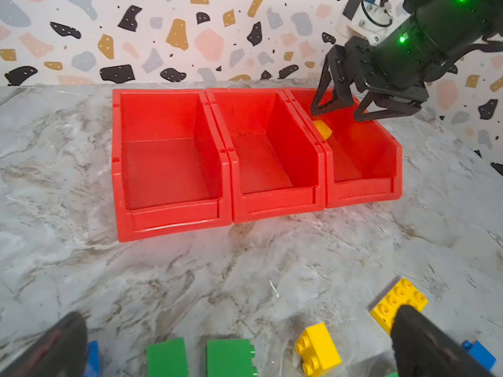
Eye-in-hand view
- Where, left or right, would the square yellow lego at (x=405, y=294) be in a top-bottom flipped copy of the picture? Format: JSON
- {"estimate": "right"}
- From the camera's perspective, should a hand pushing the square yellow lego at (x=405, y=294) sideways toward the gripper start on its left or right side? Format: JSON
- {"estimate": "right"}
